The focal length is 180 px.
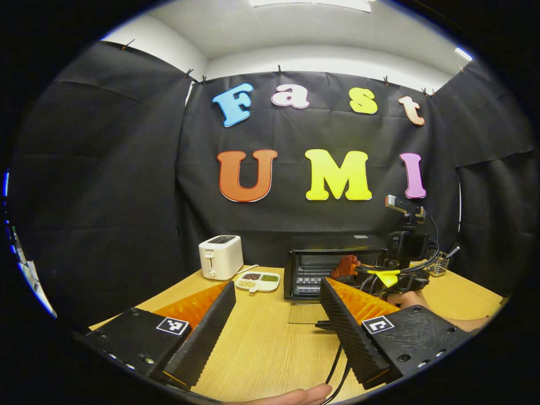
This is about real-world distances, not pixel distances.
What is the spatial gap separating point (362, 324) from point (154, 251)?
2.917 feet

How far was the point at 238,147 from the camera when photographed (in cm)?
89.2

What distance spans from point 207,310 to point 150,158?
33.03 inches

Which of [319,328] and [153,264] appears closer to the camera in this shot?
[319,328]

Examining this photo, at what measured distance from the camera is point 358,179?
0.822 meters

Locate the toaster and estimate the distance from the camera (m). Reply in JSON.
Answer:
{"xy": [220, 256], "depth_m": 0.593}

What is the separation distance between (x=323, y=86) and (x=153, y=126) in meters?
0.996

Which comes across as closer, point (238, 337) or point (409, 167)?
point (238, 337)

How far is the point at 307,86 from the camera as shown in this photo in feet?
2.882

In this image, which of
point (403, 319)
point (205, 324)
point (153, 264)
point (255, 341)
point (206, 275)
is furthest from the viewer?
point (153, 264)

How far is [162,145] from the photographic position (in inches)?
28.93

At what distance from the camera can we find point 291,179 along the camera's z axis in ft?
2.822

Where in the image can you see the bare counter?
(270, 343)

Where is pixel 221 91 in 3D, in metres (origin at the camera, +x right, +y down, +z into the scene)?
(-0.320, -0.801, 0.910)

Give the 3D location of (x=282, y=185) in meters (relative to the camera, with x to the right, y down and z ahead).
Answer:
(0.061, -0.091, 0.861)

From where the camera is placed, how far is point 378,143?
82.1 centimetres

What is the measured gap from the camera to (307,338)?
0.950 feet

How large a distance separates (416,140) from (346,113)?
1.576 ft

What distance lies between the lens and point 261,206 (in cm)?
86.2
